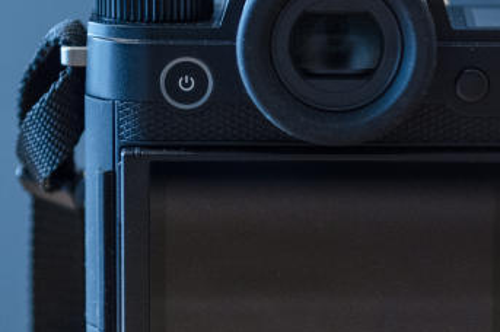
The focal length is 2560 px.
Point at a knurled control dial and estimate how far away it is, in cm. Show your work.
Location: (152, 0)
Endpoints: (95, 0), (210, 0)
Size in the image = 210 − 95 = 115 px
Real size ≈ 2.4 cm
Depth = focal length × real size / size in the image = 2560 × 2.4 / 115 = 53.4 cm
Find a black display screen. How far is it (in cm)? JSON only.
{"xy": [338, 287], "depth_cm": 53.0}
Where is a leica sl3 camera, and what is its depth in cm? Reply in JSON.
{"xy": [408, 192], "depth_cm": 52.7}
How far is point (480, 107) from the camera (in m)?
0.526
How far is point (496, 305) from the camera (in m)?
0.532
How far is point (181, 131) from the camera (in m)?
0.525
